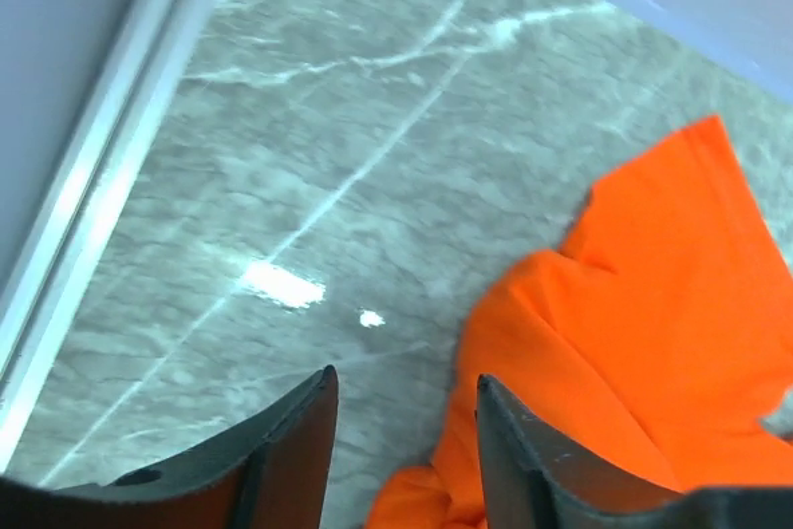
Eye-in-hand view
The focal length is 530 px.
What's the sideways correction so the jaws line up with the cloth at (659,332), in centimetres? Tell me briefly. Estimate: 13.3 cm to the right.
How far in front of the tool tip does the cloth sit along the approach axis, ignoring sideways offset, in centimetres? Tell me briefly. Still 9.9 cm.
